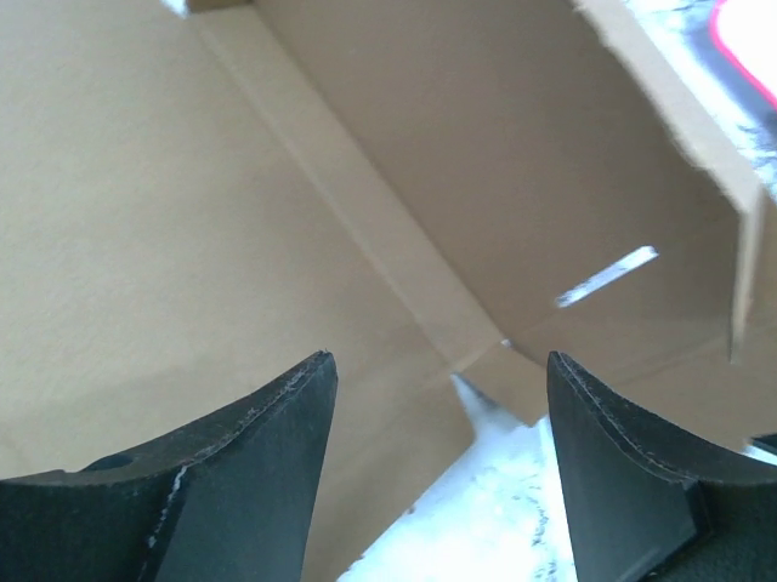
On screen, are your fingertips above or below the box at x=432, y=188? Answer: Below.
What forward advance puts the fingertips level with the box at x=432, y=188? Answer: Approximately 97 millimetres.
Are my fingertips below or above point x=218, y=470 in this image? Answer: Above.
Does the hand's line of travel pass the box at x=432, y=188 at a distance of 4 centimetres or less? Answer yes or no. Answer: yes
